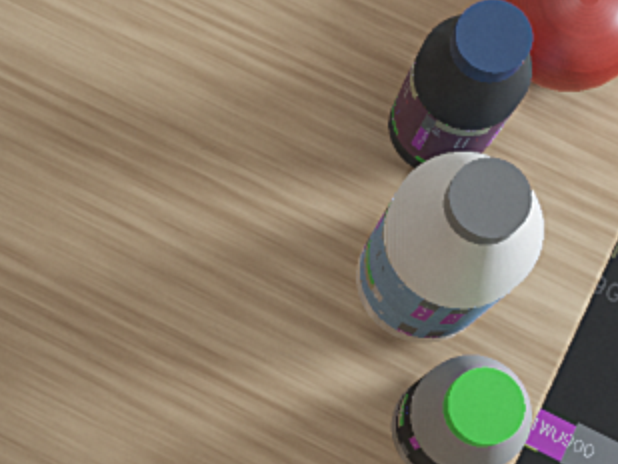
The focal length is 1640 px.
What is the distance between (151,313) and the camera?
0.744 metres

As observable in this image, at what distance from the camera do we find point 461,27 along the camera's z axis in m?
0.647

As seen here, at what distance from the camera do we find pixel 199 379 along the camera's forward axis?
740 mm

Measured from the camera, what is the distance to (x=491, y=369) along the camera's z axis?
65.3cm
